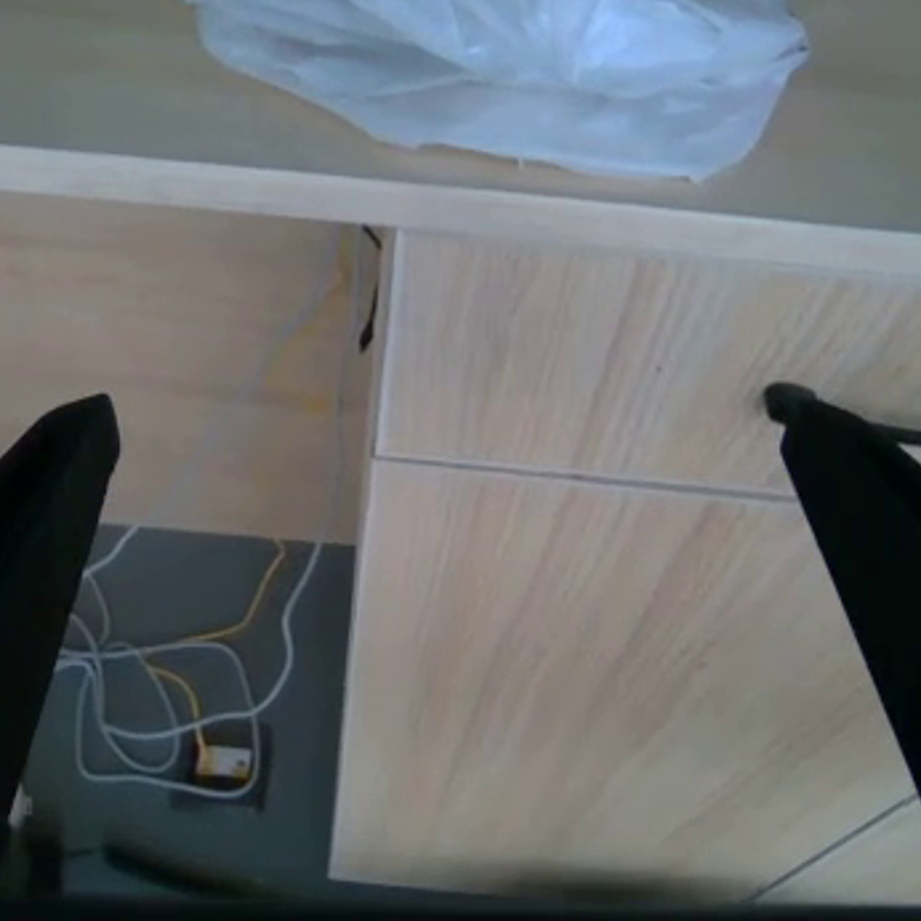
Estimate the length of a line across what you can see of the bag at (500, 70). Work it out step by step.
Real size ≈ 20.0 cm
Endpoints: (240, 70), (791, 70)
Size in the image = 791 - 240 = 551 px
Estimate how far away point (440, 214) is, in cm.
29.9
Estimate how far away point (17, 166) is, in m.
0.30
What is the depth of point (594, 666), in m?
0.53
